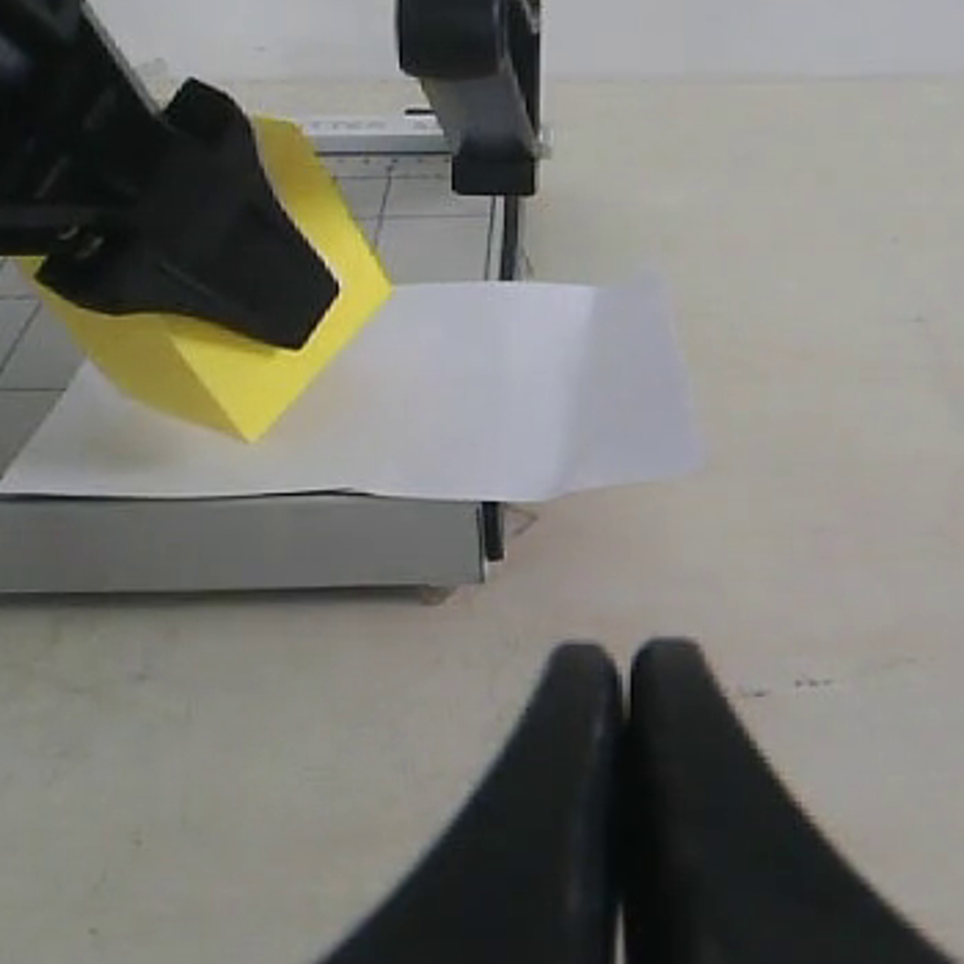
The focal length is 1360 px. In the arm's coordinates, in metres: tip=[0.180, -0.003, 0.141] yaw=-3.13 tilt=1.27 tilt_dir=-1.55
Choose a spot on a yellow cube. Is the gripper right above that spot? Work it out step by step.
Yellow cube: pixel (216, 364)
Going straight down, the gripper lands: below the picture
Gap right in the picture ≈ -0.104 m
Gap up in the picture ≈ 0.201 m
Picture right, in the arm's axes = (cos(yaw), sin(yaw)) = (cos(-3.13), sin(-3.13)) = (-1.000, -0.012)
Picture up, in the arm's axes = (-sin(yaw), cos(yaw)) = (0.012, -1.000)
Move = gap right × picture right + gap up × picture up = -0.104 × (-1.000, -0.012) + 0.201 × (0.012, -1.000) = (0.106, -0.200) m
New position = tip + move = (0.180, -0.003) + (0.106, -0.200) = (0.286, -0.203) m
Distance to move = √(0.106² + (-0.200)²) = 0.226 m
Lined up (within 0.02 m)? 0.226 ≥ 0.02, so no
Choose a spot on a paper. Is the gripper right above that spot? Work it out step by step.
Paper: pixel (543, 392)
Going straight down, the gripper lands: below the picture
Gap right in the picture ≈ -0.024 m
Gap up in the picture ≈ 0.238 m
Picture right, in the arm's axes = (cos(yaw), sin(yaw)) = (cos(-3.13), sin(-3.13)) = (-1.000, -0.012)
Picture up, in the arm's axes = (-sin(yaw), cos(yaw)) = (0.012, -1.000)
Move = gap right × picture right + gap up × picture up = -0.024 × (-1.000, -0.012) + 0.238 × (0.012, -1.000) = (0.027, -0.238) m
New position = tip + move = (0.180, -0.003) + (0.027, -0.238) = (0.207, -0.241) m
Distance to move = √(0.027² + (-0.238)²) = 0.240 m
Lined up (within 0.02 m)? 0.240 ≥ 0.02, so no
